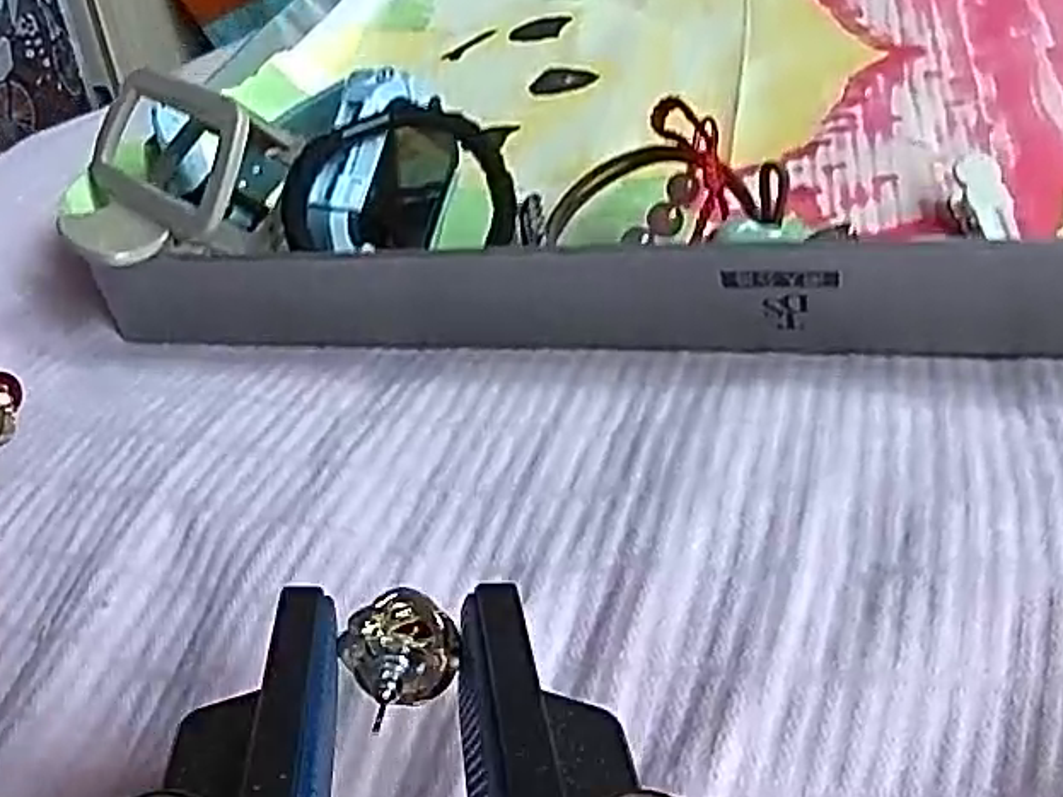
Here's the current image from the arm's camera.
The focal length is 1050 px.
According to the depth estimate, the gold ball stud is 0.114 m from the camera.
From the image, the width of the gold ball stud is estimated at 0.013 m.
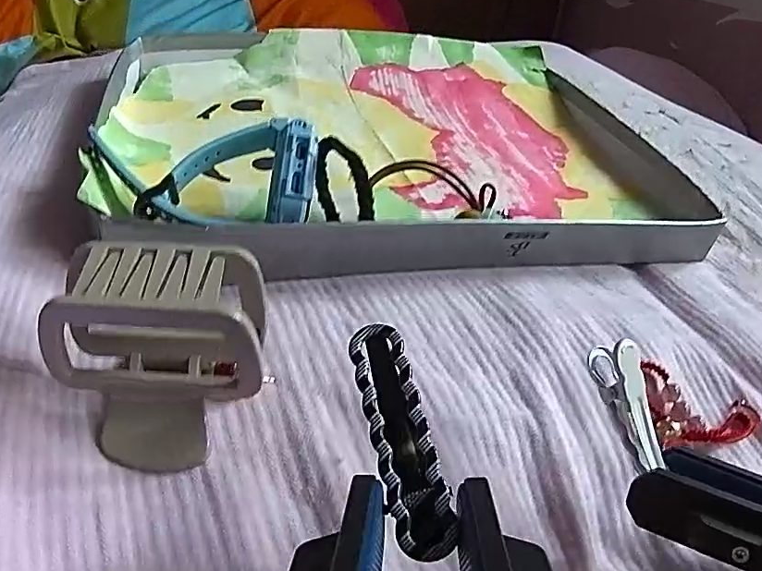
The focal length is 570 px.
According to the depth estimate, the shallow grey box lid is 0.257 m from the camera.
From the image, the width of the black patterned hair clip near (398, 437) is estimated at 0.013 m.
